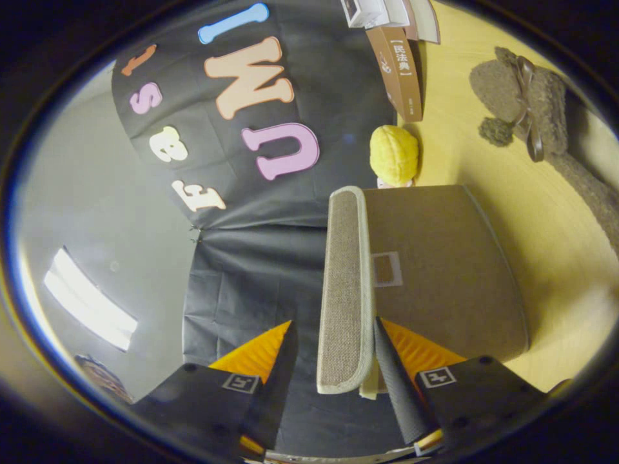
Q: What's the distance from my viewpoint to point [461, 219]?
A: 20.0 cm
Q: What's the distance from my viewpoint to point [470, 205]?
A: 21.3 cm
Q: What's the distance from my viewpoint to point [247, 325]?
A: 95.8 cm
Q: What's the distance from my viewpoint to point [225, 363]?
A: 8.0 cm
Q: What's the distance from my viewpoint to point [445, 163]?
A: 30.4 cm
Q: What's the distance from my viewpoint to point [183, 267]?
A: 133.6 cm
